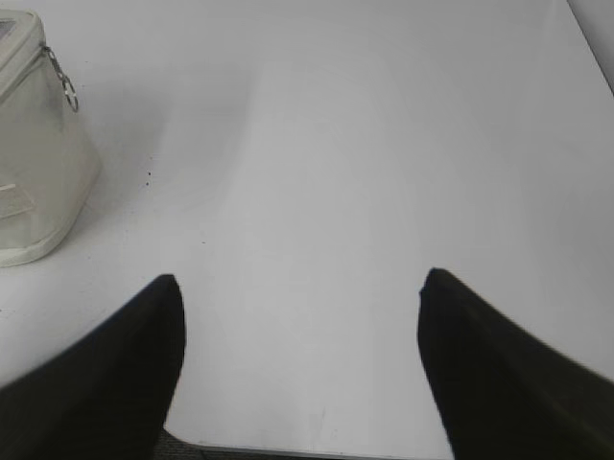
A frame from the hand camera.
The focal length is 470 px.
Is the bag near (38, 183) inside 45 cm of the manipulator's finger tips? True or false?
True.
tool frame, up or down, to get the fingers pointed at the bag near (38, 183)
Down.
